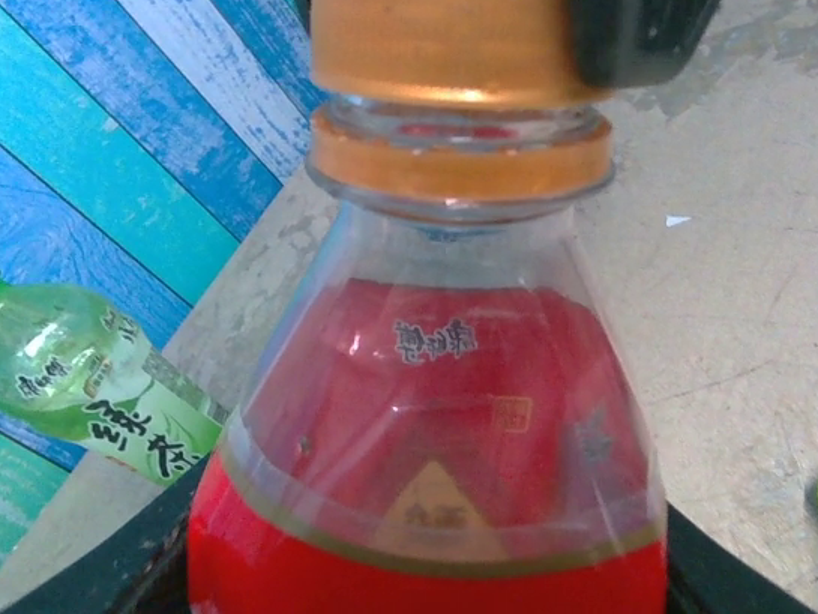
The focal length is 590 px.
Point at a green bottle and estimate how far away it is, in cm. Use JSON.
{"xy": [60, 359], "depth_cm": 26.0}
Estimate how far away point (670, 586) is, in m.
0.060
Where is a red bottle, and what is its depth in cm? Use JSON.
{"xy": [434, 452], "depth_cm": 5.5}
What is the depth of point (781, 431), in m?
0.236
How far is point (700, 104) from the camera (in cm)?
40.2
